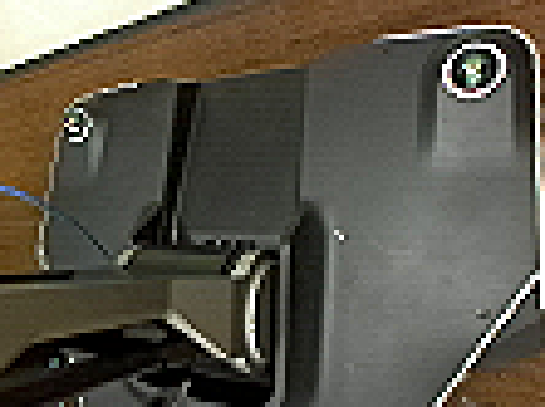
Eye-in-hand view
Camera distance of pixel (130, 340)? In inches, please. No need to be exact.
14
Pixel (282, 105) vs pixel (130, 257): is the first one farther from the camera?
yep
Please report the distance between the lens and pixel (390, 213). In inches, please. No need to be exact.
18
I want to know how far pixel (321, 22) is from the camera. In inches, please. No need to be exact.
29
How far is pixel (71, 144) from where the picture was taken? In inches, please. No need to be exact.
26
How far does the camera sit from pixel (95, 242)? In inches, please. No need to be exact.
24
